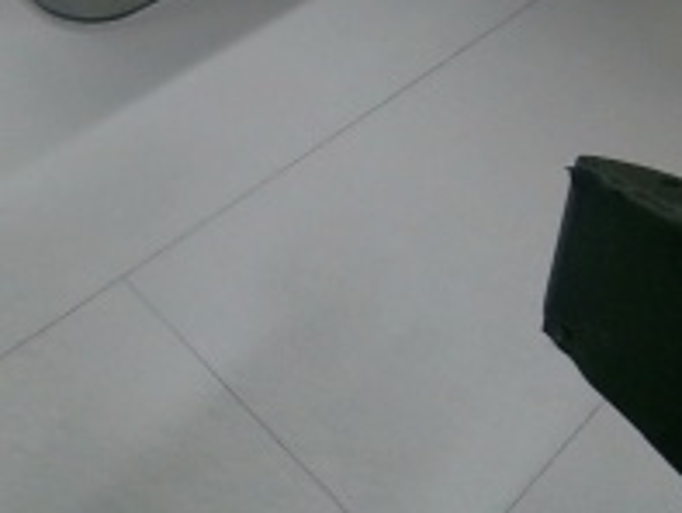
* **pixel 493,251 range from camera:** 7.8 in.
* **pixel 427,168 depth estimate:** 8.3 in.
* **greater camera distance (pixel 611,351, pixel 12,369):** Pixel 12,369.
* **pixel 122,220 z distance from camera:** 7.1 in.
